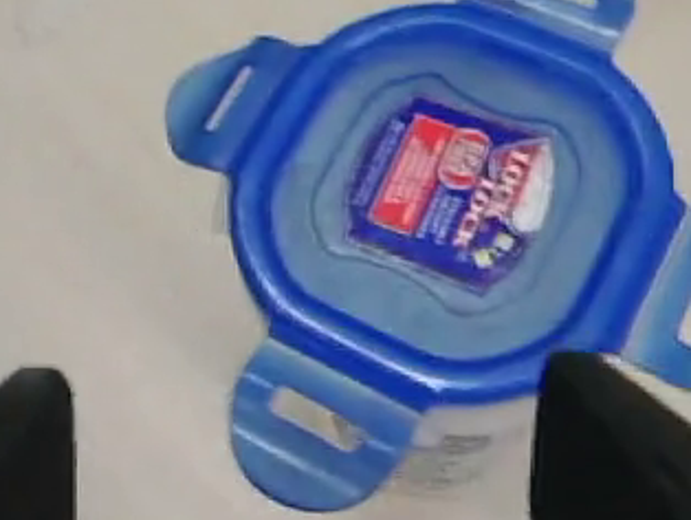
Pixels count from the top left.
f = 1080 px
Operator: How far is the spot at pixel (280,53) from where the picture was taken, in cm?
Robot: Around 23.3 cm.
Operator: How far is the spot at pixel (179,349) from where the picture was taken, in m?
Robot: I'd say 0.398 m.
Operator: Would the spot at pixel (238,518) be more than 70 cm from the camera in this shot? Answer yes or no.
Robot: No
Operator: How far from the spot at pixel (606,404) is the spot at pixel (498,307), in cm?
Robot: Looks like 10.4 cm.
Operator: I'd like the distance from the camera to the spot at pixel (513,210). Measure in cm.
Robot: Around 21.5 cm.
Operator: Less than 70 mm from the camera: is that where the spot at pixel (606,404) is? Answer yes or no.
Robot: No
